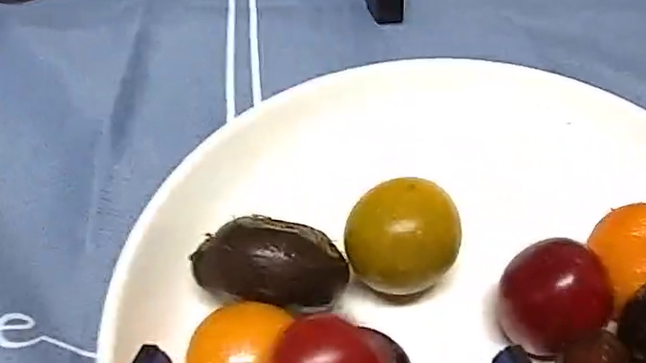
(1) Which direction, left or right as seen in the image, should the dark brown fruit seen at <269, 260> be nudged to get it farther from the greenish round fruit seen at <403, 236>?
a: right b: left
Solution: b
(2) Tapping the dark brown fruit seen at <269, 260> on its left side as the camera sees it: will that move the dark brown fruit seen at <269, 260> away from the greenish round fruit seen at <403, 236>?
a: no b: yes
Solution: a
